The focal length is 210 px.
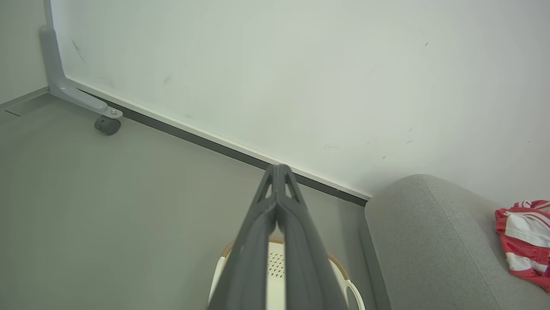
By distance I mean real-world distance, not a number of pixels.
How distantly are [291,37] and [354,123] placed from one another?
31.9 centimetres

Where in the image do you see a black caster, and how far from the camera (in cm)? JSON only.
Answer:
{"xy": [106, 125], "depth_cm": 59.7}

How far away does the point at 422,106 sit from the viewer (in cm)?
60.6

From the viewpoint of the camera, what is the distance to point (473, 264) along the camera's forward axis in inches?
16.04

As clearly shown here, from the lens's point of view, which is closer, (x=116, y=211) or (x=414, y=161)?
(x=116, y=211)

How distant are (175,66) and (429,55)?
2.271 feet

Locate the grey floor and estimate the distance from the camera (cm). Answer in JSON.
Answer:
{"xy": [107, 215], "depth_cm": 48.1}

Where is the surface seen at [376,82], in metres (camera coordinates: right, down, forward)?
(0.283, -0.232, 0.576)

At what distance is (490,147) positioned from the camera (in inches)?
26.48

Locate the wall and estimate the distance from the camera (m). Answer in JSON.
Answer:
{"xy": [258, 65], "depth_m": 0.571}

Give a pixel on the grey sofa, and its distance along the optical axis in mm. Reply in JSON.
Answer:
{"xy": [429, 241], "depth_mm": 484}

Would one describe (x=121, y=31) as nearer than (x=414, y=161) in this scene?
Yes

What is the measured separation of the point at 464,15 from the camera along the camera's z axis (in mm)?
458

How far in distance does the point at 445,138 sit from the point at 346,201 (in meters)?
0.416

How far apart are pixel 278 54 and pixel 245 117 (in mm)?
218

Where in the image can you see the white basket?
[337, 267]

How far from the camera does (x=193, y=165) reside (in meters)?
0.692

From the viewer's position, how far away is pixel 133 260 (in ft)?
1.451

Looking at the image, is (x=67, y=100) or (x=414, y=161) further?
(x=414, y=161)

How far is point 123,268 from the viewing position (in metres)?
0.425

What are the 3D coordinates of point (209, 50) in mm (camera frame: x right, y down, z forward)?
(-181, -310, 554)

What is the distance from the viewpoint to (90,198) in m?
0.489
